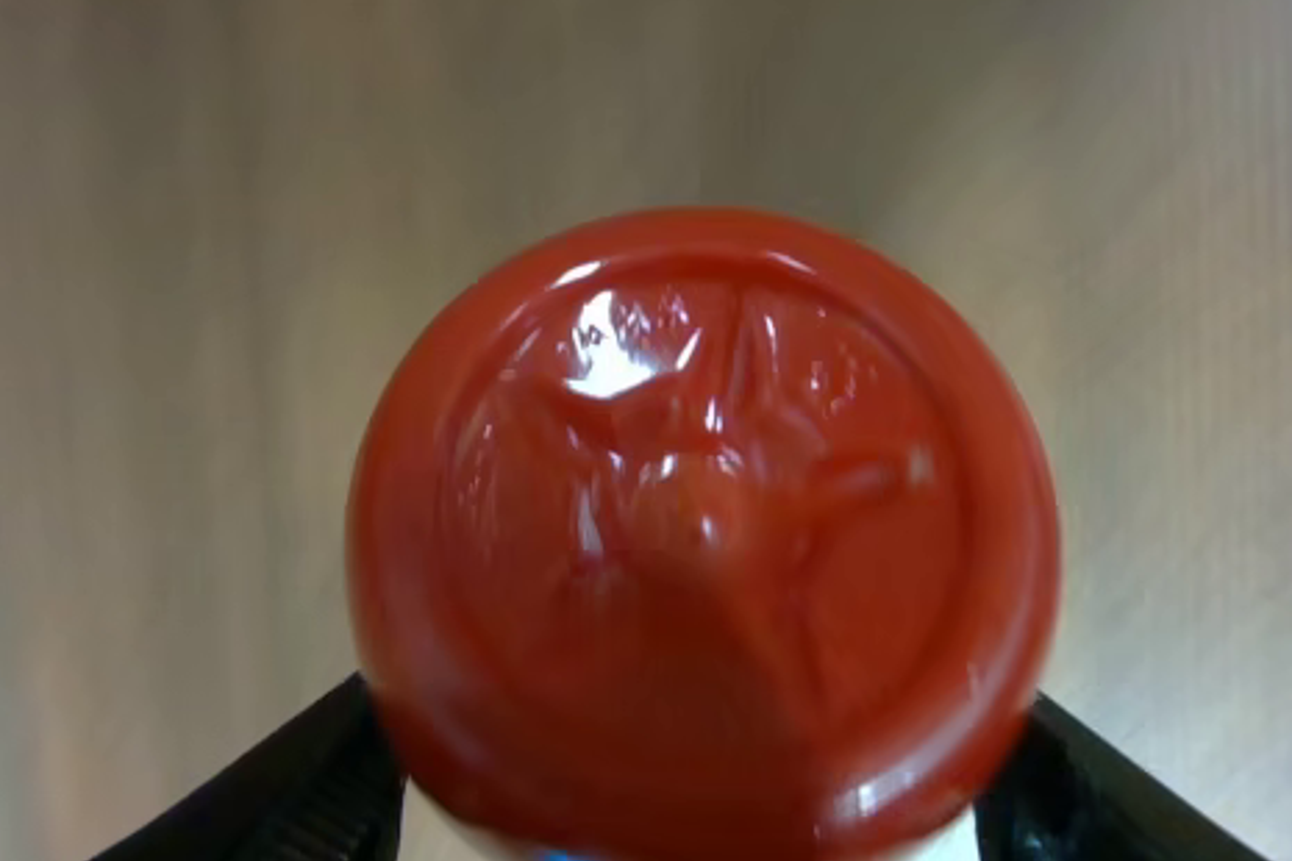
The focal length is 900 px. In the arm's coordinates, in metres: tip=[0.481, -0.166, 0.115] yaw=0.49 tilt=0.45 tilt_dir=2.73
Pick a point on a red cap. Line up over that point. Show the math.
Red cap: at (701, 537)
Where the gripper would land: (689, 711)
Offset right in the image ≈ 0.006 m
Offset up in the image ≈ 0.024 m
Image right, in the arm's axes = (cos(yaw), sin(yaw)) = (cos(0.49), sin(0.49)) = (0.882, 0.471)
Image up, in the arm's axes = (-sin(yaw), cos(yaw)) = (-0.471, 0.882)
Move = offset right × image right + offset up × image up = 0.006 × (0.882, 0.471) + 0.024 × (-0.471, 0.882) = (-0.006, 0.024) m
Goal = tip + move = (0.481, -0.166) + (-0.006, 0.024) = (0.475, -0.142) m
Length of the move = √((-0.006)² + 0.024²) = 0.025 m
Lined up before the move (within 0.02 m)? 0.025 ≥ 0.02, so no
